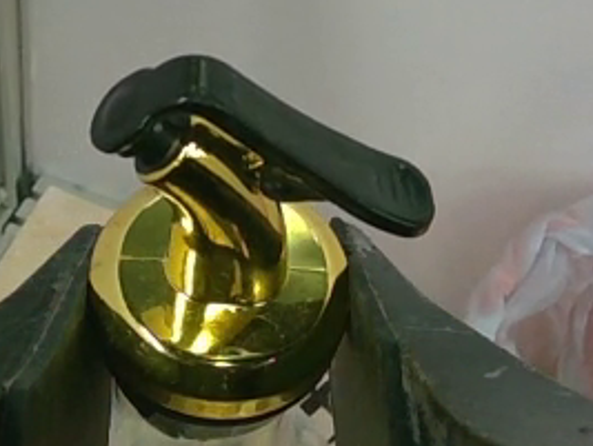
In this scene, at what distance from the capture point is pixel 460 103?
1.869 ft

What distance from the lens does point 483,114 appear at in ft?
1.880

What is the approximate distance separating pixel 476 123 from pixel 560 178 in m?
0.070

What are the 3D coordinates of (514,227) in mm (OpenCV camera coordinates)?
(155, 2, 644)

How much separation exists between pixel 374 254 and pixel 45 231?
2.080ft

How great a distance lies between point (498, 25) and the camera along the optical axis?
0.517 metres

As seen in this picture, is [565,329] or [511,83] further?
[565,329]

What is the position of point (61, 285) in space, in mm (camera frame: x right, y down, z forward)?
(-31, 8, 112)

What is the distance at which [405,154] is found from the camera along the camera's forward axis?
0.620 m

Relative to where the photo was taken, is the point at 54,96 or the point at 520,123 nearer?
the point at 520,123

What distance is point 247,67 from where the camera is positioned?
0.601 m

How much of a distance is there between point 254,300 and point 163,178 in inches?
0.94

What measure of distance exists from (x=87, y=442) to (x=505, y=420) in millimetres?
54

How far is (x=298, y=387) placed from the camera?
4.66 inches

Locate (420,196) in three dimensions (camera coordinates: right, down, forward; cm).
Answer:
(1.5, -0.3, 10.9)

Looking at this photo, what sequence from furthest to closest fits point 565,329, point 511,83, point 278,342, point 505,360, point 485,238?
1. point 485,238
2. point 565,329
3. point 511,83
4. point 278,342
5. point 505,360

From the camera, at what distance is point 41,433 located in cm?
8.1

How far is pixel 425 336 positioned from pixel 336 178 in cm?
2.0

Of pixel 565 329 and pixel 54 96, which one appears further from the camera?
pixel 54 96

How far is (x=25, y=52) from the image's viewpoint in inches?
25.53

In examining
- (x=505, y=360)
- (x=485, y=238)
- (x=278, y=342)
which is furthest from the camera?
(x=485, y=238)

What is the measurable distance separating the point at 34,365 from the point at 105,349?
2.9cm

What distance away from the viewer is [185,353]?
113 mm
